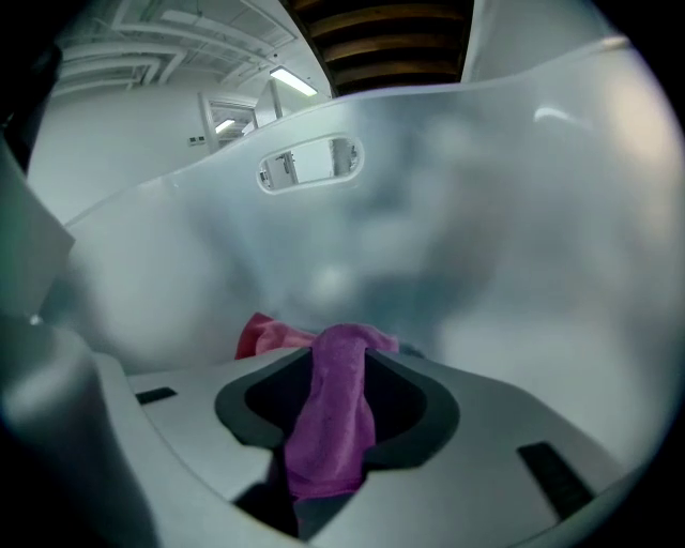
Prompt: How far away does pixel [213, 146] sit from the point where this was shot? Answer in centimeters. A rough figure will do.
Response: Roughly 126 centimeters.

